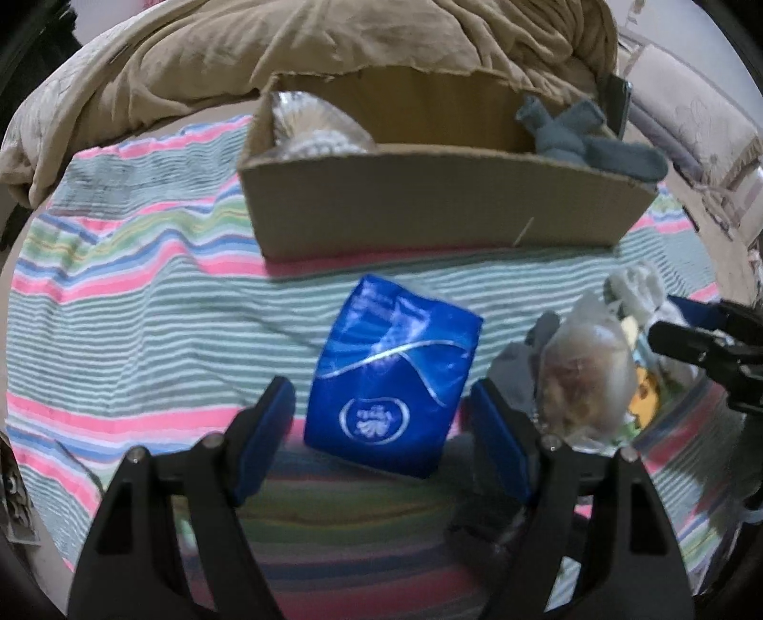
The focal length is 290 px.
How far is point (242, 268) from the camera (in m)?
0.141
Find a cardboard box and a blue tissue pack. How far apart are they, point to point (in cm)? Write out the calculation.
Cardboard box: pixel (429, 210), depth ≈ 12.6 cm
Blue tissue pack: pixel (394, 375), depth ≈ 10.7 cm
Offset across the image ≈ 7.1 cm
Depth offset = 12.6 - 10.7 = 1.9 cm
Distance = √(offset across the image² + depth offset²) = √(7.1² + 1.9²) = 7.3 cm
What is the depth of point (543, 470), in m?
0.061
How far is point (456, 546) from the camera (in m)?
0.078
